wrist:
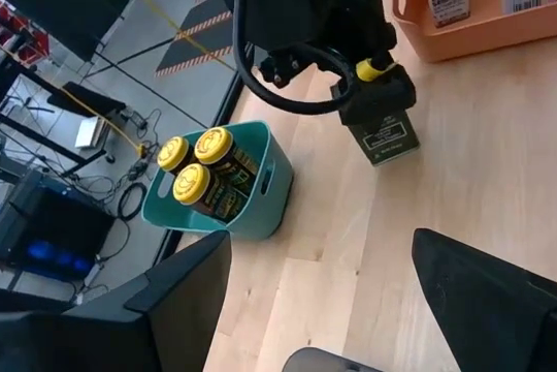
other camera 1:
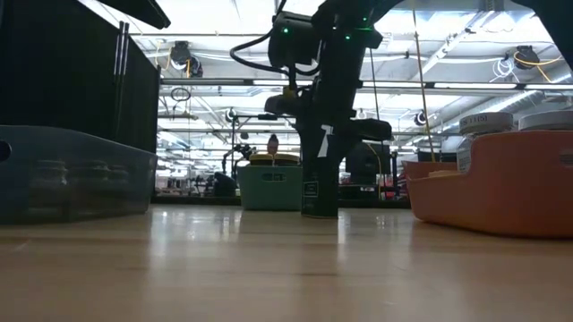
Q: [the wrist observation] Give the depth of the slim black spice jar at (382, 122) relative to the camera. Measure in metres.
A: 0.334 m
